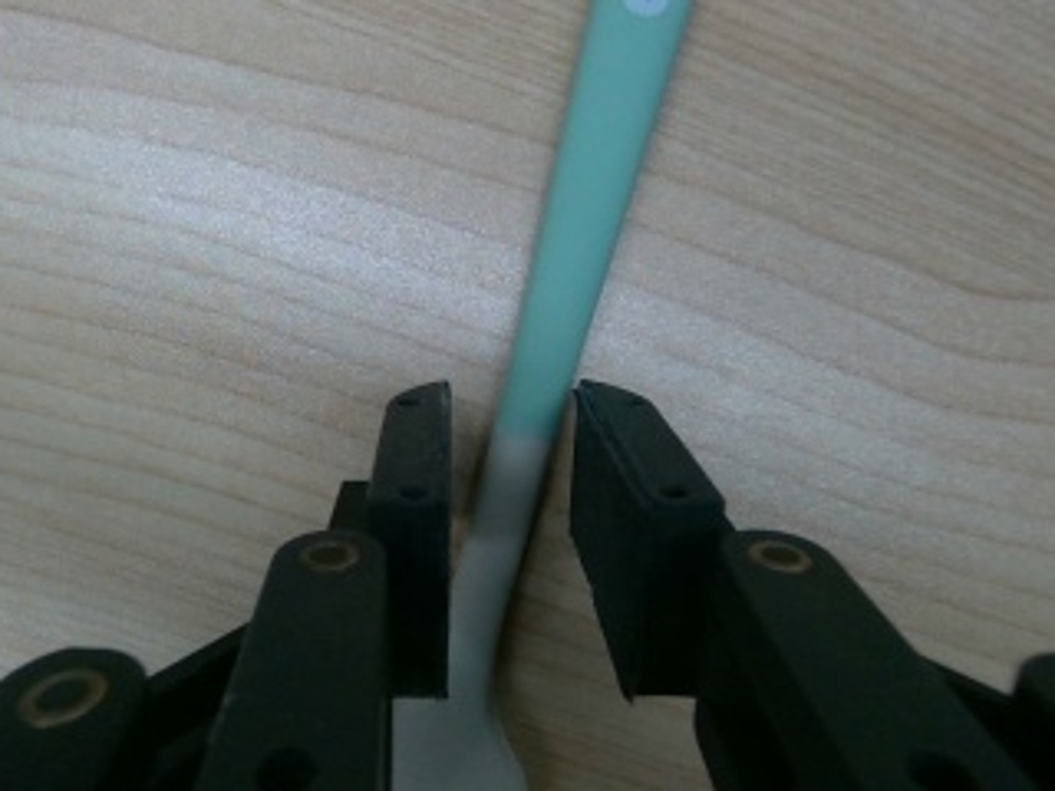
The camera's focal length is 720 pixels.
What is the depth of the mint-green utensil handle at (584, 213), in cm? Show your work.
Actual span ≈ 1.2 cm
Endpoints: (547, 204), (621, 222)
Span in pixels = √((621 − 547)² + (222 − 204)²) = 76 px
Distance from the camera = focal length × actual span / span in pixels = 720 × 1.2 / 76 = 11.4 cm
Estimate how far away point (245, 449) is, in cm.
11.3
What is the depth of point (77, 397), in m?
0.113
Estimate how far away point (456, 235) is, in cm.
11.3
